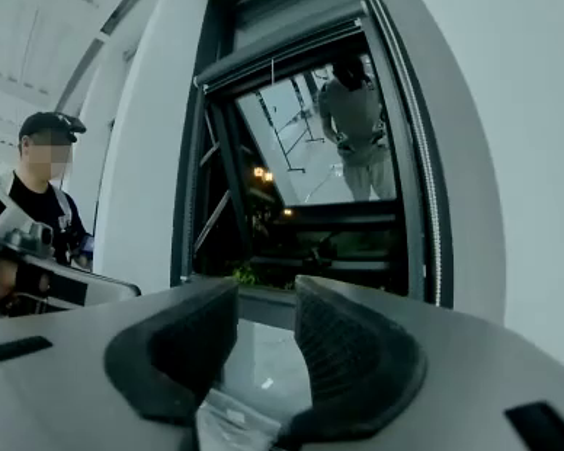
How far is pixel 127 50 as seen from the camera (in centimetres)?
112.6

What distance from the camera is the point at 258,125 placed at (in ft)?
3.693

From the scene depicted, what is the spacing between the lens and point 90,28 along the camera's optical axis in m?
0.909

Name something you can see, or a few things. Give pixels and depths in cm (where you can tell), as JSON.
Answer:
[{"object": "window", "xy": [303, 170]}, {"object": "grey housing", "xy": [281, 19], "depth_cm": 86.6}]

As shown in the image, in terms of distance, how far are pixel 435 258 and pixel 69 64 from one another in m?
2.960

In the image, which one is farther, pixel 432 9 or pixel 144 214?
pixel 144 214

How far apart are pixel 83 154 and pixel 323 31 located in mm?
1549

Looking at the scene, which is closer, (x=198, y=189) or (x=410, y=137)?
(x=410, y=137)

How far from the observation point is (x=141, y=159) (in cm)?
60.9

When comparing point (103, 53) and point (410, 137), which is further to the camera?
point (103, 53)

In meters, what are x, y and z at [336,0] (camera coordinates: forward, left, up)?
(0.725, -0.304, 1.076)

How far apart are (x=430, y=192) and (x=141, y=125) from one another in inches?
32.54

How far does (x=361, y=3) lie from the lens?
0.429 meters

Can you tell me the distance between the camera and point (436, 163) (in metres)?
0.375

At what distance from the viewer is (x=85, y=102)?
105.8 centimetres

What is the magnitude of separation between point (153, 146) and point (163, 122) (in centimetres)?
10.6

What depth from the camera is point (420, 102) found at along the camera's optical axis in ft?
1.248

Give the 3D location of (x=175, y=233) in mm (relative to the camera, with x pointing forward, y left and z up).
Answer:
(734, 372, -39)
